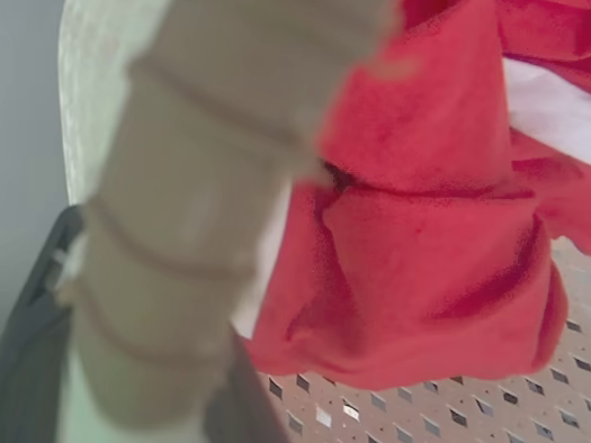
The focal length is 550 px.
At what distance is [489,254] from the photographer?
171 millimetres

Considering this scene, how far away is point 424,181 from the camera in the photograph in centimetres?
16.1

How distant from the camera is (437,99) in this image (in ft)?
0.501

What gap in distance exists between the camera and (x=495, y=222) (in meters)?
0.167

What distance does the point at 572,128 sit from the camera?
19.0 cm

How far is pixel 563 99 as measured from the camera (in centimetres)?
18.6
